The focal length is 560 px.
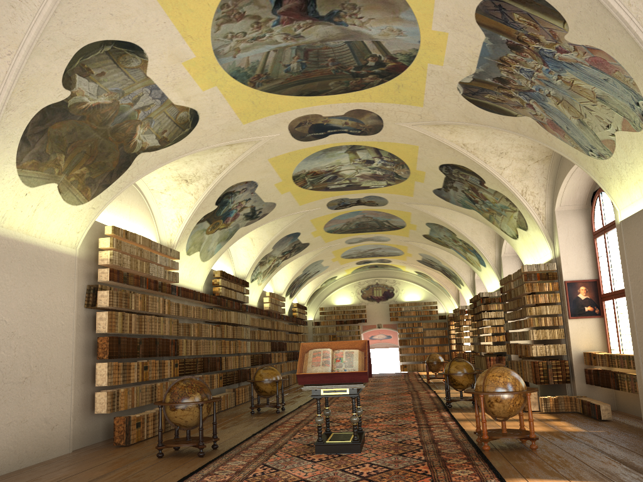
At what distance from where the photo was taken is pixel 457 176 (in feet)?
54.3

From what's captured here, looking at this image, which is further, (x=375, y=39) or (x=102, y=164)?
(x=102, y=164)

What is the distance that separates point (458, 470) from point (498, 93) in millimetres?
7050

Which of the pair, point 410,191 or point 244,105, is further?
point 410,191

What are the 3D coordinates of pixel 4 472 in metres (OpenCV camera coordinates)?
(-5.33, 3.71, 9.37)

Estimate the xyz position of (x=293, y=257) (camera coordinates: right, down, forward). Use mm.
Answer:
(-1407, 246, 28026)

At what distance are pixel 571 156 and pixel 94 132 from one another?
9345mm

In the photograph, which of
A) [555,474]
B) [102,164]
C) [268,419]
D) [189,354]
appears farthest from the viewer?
[189,354]

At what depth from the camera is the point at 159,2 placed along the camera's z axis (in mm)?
8559

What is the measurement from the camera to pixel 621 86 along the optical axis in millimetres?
8415

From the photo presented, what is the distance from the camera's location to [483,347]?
2293 centimetres

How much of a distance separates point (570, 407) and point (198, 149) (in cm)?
1116

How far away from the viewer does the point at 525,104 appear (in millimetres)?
10763

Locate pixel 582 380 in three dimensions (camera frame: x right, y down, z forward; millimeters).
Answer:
(6667, 3269, 14226)

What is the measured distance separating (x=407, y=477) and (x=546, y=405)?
7.66 metres

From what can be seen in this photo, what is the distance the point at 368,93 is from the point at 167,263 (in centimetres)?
719

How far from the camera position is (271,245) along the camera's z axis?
942 inches

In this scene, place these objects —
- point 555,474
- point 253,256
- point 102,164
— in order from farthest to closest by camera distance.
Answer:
1. point 253,256
2. point 102,164
3. point 555,474

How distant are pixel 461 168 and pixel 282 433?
8717 mm

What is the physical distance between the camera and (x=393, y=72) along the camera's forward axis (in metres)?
11.4

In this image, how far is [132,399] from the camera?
12836 millimetres

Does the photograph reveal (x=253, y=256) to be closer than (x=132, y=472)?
No

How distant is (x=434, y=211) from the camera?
21.9 meters
